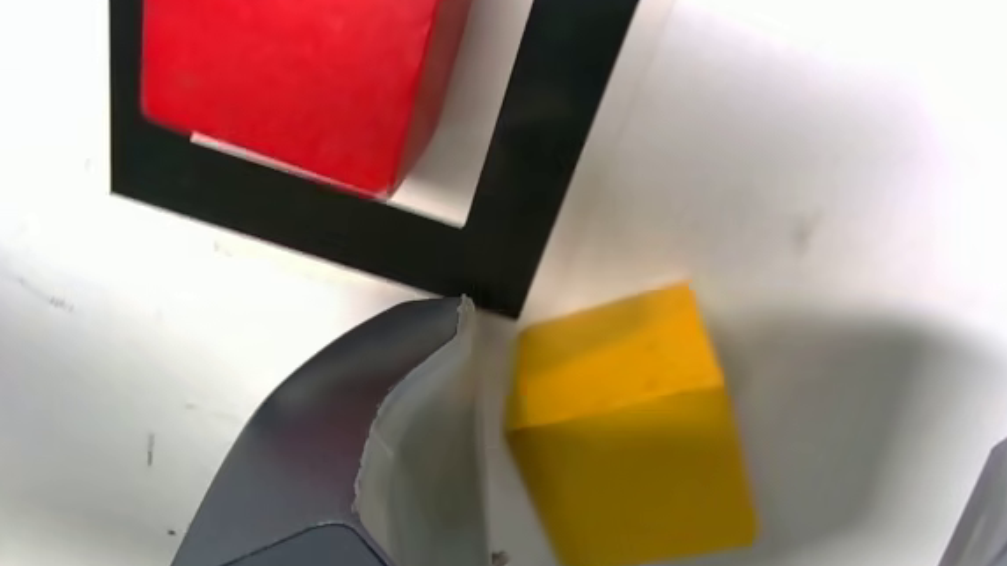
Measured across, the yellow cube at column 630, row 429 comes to 3.9cm.
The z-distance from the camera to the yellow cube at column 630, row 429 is 12.4cm.
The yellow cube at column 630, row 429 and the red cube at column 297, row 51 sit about 8.2cm from each other.
